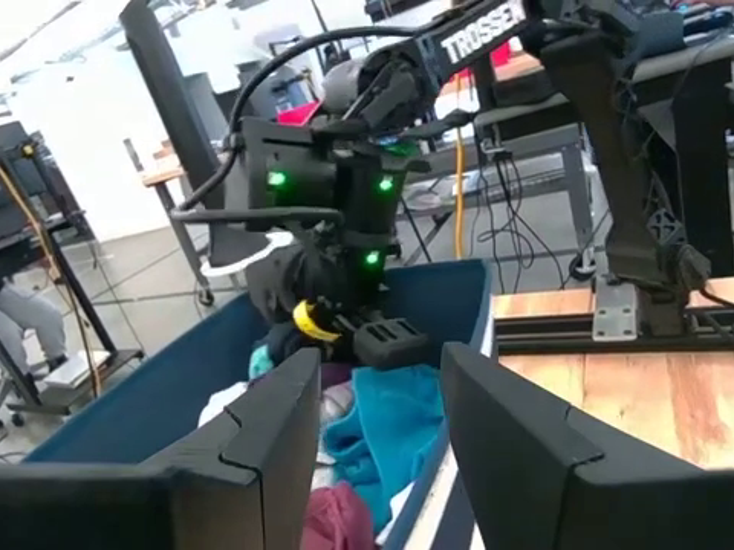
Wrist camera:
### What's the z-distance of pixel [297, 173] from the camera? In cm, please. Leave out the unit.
33

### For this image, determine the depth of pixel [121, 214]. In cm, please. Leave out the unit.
488

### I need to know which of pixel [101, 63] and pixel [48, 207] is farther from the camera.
pixel [101, 63]

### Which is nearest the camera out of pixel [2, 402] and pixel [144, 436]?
pixel [144, 436]

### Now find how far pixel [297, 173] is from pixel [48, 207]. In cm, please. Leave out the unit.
273

